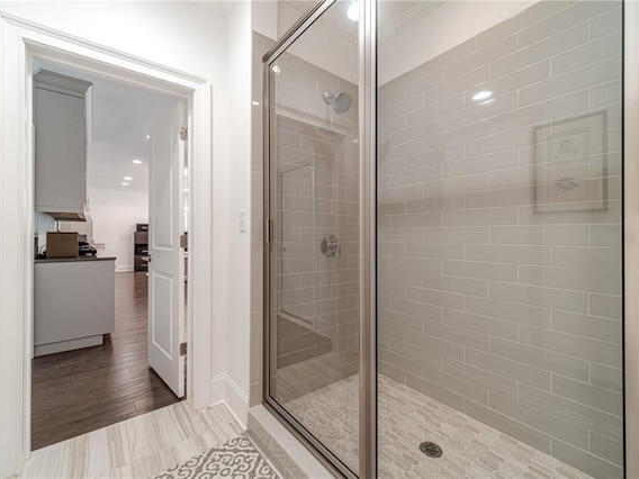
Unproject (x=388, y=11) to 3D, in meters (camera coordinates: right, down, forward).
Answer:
(0.33, -1.10, 1.38)

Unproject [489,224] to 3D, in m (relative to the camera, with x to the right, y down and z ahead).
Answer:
(0.93, -0.08, 1.57)

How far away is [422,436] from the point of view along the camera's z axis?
4.85 ft

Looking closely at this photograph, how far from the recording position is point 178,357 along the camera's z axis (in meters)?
1.89

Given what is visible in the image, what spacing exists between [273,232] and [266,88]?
838 mm

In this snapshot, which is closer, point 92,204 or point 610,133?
point 610,133

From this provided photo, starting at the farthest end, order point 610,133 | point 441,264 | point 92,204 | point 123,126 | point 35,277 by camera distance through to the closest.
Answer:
point 92,204
point 123,126
point 35,277
point 441,264
point 610,133

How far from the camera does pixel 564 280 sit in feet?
4.31

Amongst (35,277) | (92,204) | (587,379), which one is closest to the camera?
(587,379)

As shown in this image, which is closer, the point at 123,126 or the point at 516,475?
the point at 516,475

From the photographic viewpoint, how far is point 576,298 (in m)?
1.25

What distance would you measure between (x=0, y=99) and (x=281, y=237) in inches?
54.5

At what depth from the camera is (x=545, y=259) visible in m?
1.38

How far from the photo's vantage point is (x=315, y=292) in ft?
5.33

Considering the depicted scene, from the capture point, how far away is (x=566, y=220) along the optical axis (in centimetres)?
130

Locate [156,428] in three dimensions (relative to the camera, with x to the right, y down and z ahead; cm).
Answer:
(-92, 108, 158)

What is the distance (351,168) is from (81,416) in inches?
85.4

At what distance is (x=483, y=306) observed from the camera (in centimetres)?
162

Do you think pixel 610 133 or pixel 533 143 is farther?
pixel 533 143

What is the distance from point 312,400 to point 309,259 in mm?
761

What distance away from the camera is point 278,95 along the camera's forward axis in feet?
5.32

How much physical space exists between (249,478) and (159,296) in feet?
4.78

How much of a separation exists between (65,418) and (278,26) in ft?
8.80
